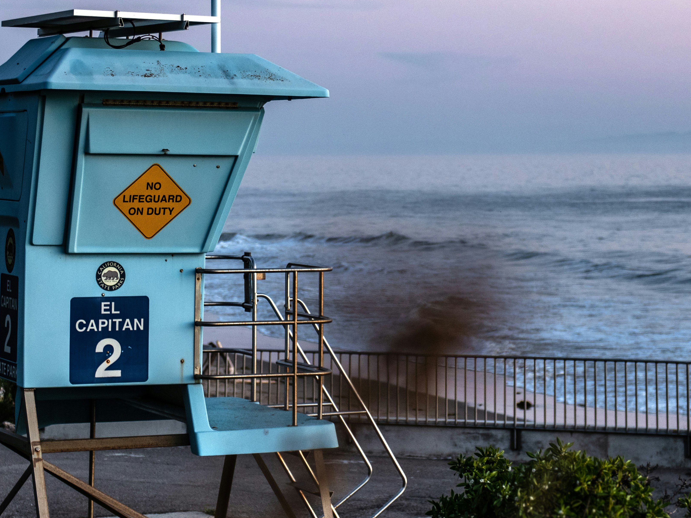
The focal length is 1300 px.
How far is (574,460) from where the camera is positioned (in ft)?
25.5

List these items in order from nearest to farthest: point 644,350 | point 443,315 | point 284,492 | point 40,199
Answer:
point 443,315 → point 40,199 → point 284,492 → point 644,350

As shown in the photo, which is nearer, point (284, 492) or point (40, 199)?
point (40, 199)

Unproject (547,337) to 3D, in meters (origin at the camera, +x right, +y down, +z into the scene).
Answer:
(6.78, 2.63, 43.67)

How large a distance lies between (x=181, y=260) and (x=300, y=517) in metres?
3.41

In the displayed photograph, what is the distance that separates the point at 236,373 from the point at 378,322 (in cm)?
802

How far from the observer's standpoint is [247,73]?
953 centimetres

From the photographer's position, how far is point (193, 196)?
9.67 m

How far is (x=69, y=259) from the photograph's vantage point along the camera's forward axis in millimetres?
9527

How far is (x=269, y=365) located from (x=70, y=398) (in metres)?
4.58

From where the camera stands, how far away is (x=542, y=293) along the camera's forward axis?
5925 centimetres

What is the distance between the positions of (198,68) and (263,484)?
921 cm

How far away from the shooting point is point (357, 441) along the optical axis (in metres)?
14.7

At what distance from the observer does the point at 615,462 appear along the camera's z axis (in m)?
7.95

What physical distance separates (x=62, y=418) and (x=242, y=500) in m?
5.89

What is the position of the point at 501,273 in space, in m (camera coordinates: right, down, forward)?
(0.57, 0.05, 4.80)

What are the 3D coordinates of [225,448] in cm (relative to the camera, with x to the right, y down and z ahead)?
(-89, 140, 959)

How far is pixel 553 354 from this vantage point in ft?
130

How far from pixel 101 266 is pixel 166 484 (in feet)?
25.7

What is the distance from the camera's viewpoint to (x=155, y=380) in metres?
9.72

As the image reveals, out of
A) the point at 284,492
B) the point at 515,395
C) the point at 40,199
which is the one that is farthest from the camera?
the point at 515,395

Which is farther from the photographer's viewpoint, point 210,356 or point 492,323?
point 210,356

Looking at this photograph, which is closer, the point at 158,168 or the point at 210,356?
the point at 158,168
